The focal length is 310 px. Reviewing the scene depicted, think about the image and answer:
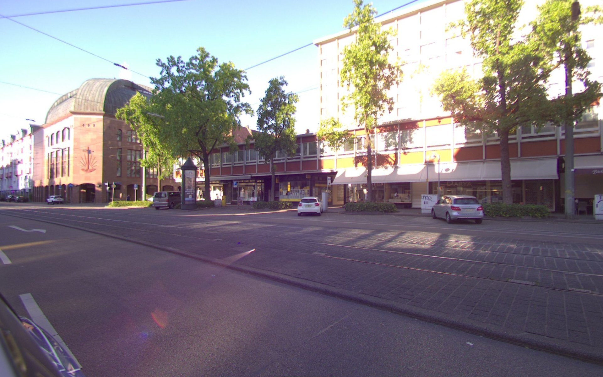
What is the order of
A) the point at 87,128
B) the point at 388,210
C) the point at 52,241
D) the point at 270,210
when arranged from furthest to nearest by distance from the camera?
the point at 87,128, the point at 270,210, the point at 388,210, the point at 52,241

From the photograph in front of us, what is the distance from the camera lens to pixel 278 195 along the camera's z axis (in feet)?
146

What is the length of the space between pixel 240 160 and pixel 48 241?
36666mm

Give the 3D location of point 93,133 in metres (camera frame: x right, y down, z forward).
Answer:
(-37.10, -9.47, 57.21)

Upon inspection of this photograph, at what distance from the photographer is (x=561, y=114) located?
53.8 feet

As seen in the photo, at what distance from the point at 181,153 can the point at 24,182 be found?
7251 cm

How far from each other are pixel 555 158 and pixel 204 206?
1257 inches

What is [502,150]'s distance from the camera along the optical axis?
2377cm

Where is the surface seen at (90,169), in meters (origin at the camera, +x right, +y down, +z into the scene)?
(-37.53, -3.20, 57.02)

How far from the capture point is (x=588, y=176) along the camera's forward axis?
872 inches

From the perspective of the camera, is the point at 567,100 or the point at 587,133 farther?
the point at 587,133

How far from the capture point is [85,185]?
6246 cm

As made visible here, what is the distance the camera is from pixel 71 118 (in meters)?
58.3

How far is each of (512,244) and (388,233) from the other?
12.3 feet

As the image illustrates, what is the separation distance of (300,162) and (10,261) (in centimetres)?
2955

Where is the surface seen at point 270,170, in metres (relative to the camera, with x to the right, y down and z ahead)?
(-3.23, -1.94, 37.84)

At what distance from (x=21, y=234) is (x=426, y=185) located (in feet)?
93.2

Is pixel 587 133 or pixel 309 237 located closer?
pixel 309 237

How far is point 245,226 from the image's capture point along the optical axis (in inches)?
553

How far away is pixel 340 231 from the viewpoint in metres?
11.9

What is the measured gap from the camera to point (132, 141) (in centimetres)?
6246

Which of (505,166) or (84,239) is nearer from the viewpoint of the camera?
(84,239)

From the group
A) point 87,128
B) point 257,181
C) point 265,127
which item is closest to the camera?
point 265,127
